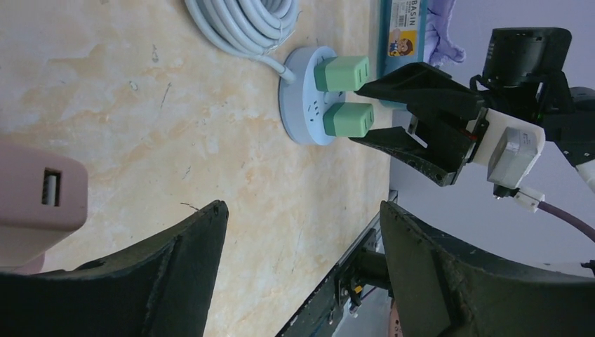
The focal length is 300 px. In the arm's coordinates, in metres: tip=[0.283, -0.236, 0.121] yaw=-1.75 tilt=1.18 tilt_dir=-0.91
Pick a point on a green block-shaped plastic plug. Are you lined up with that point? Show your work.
Green block-shaped plastic plug: pixel (348, 119)
Going straight down, the gripper lands at: (164, 187)
Error right in the image ≈ 0.183 m
Error up in the image ≈ 0.054 m
Image right, in the arm's axes = (cos(yaw), sin(yaw)) = (cos(-1.75), sin(-1.75)) = (-0.178, -0.984)
Image up, in the arm's axes = (-sin(yaw), cos(yaw)) = (0.984, -0.178)
Move = error right × image right + error up × image up = 0.183 × (-0.178, -0.984) + 0.054 × (0.984, -0.178) = (0.021, -0.190) m
Goal = tip + move = (0.283, -0.236) + (0.021, -0.190) = (0.304, -0.426) m
Length of the move = √(0.021² + (-0.190)²) = 0.191 m
Lined up (within 0.02 m)? 0.191 ≥ 0.02, so no
